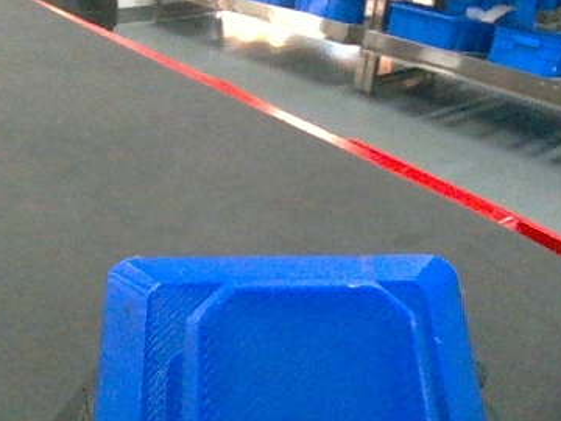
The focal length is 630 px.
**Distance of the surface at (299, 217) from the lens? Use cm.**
60.1

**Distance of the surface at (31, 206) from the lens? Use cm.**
56.9

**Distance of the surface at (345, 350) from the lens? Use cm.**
6.9

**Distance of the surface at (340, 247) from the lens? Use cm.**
55.9

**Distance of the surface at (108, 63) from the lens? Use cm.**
98.5

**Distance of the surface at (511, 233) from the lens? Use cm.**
61.1

